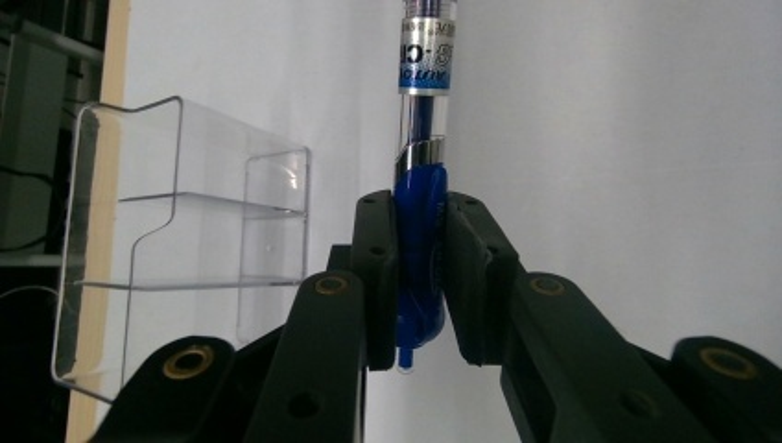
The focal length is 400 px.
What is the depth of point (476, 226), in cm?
8.2
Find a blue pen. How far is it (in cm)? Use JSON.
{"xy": [426, 23], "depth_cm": 7.9}
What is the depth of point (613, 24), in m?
0.17
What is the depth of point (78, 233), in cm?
19.0
